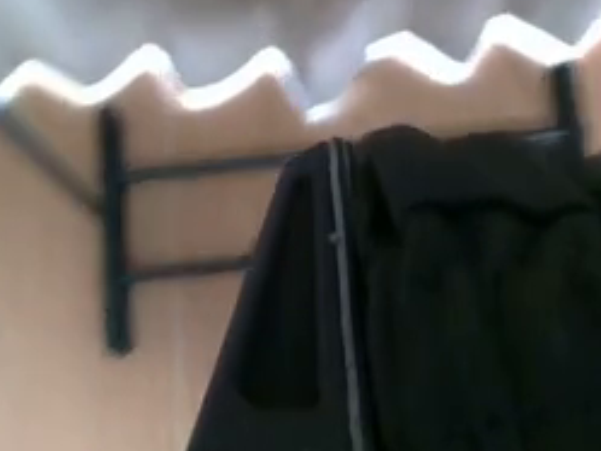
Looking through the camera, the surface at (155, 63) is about 130 centimetres away.
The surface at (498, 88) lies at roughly 132 centimetres from the camera.
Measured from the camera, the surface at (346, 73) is 128 centimetres away.
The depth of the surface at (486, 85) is 132 centimetres.
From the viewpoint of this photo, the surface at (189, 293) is 125 centimetres away.
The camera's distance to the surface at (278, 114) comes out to 132 centimetres.
